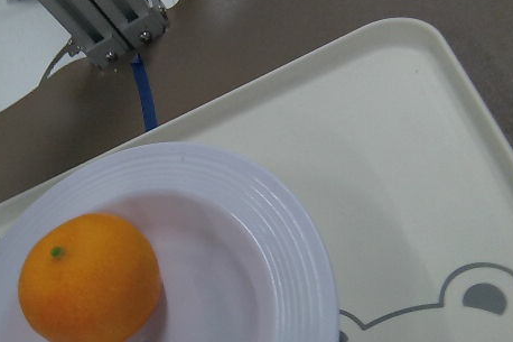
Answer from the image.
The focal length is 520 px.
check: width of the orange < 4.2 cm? no
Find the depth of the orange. 23.5 cm
